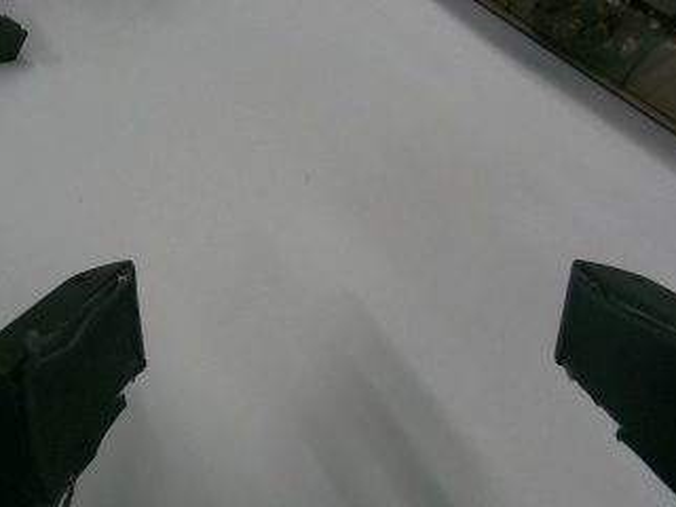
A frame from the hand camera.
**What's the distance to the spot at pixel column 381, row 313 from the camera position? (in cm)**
Looks like 16.3 cm.

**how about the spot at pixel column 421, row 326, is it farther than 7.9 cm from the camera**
yes

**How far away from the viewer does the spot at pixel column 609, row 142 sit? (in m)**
Roughly 0.211 m from the viewpoint.

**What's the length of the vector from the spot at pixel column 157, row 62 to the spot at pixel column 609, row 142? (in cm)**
approx 21.5 cm

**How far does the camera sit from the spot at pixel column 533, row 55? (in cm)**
Maybe 23.8 cm.

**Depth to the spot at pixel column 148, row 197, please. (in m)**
I'd say 0.181 m.

